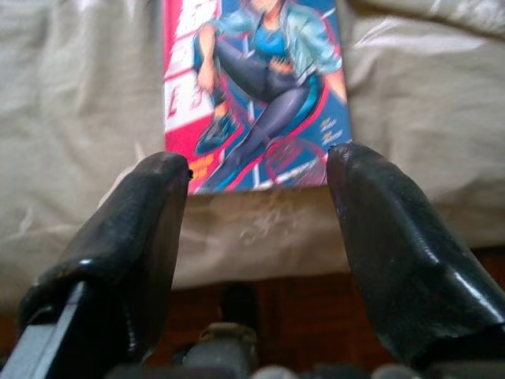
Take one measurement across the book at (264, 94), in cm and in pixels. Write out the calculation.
True size ≈ 14.5 cm
Edges: (164, 96), (345, 94)
Apparent size = √((345 - 164)² + (96 - 94)²) = 181 px
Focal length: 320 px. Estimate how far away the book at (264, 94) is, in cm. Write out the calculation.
Distance = focal length · true size / apparent size = 320 · 14.5 / 181 = 25.6 cm
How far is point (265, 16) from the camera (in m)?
0.259
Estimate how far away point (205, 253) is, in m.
0.263
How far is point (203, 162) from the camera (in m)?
0.247
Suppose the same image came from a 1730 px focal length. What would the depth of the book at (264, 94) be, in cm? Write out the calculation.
Distance = focal length · true size / apparent size = 1730 · 14.5 / 181 = 138.6 cm
